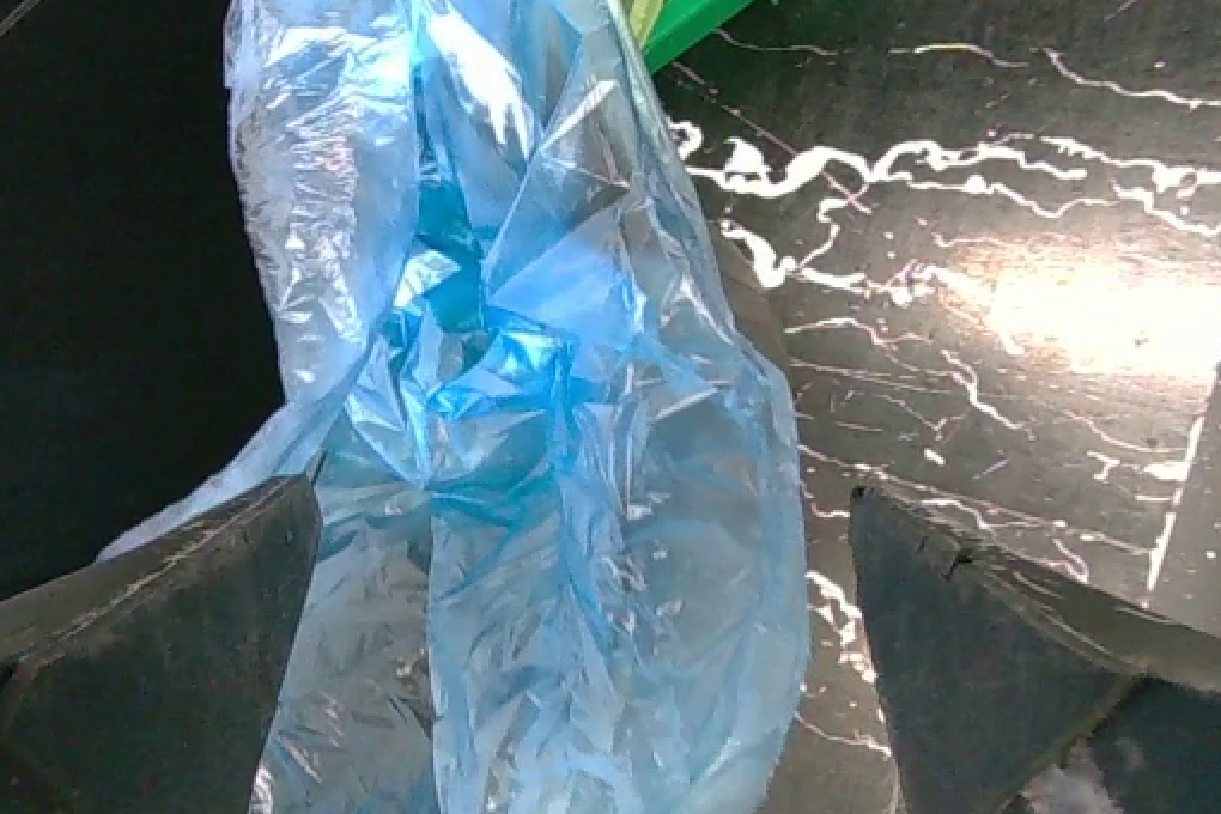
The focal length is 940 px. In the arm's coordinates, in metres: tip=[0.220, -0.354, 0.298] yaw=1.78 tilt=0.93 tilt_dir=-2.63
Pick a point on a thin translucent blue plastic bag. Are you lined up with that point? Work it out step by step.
Thin translucent blue plastic bag: pixel (513, 341)
Spot straight below the gripper: (575, 493)
Error right in the image ≈ -0.017 m
Error up in the image ≈ 0.025 m
Image right, in the arm's axes = (cos(yaw), sin(yaw)) = (cos(1.78), sin(1.78)) = (-0.208, 0.978)
Image up, in the arm's axes = (-sin(yaw), cos(yaw)) = (-0.978, -0.208)
Move = error right · image right + error up · image up = -0.017 · (-0.208, 0.978) + 0.025 · (-0.978, -0.208) = (-0.021, -0.022) m
Target = tip + move = (0.220, -0.354) + (-0.021, -0.022) = (0.199, -0.376) m
Distance to move = √((-0.021)² + (-0.022)²) = 0.030 m
Lined up (within 0.02 m)? 0.030 ≥ 0.02, so no
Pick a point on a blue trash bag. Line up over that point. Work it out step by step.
Blue trash bag: pixel (537, 389)
Spot straight below the gripper: (575, 493)
Error right in the image ≈ -0.014 m
Error up in the image ≈ 0.016 m
Image right, in the arm's axes = (cos(yaw), sin(yaw)) = (cos(1.78), sin(1.78)) = (-0.208, 0.978)
Image up, in the arm's axes = (-sin(yaw), cos(yaw)) = (-0.978, -0.208)
Move = error right · image right + error up · image up = -0.014 · (-0.208, 0.978) + 0.016 · (-0.978, -0.208) = (-0.013, -0.017) m
Target = tip + move = (0.220, -0.354) + (-0.013, -0.017) = (0.207, -0.371) m
Distance to move = √((-0.013)² + (-0.017)²) = 0.021 m
Lined up already (within 0.02 m)? 0.021 ≥ 0.02, so no
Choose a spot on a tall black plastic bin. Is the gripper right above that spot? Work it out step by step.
Tall black plastic bin: pixel (34, 271)
Spot straight below the gripper: (575, 493)
Error right in the image ≈ -0.203 m
Error up in the image ≈ 0.050 m
Image right, in the arm's axes = (cos(yaw), sin(yaw)) = (cos(1.78), sin(1.78)) = (-0.208, 0.978)
Image up, in the arm's axes = (-sin(yaw), cos(yaw)) = (-0.978, -0.208)
Move = error right · image right + error up · image up = -0.203 · (-0.208, 0.978) + 0.050 · (-0.978, -0.208) = (-0.007, -0.209) m
Target = tip + move = (0.220, -0.354) + (-0.007, -0.209) = (0.213, -0.563) m
Distance to move = √((-0.007)² + (-0.209)²) = 0.209 m
Lined up (within 0.02 m)? 0.209 ≥ 0.02, so no
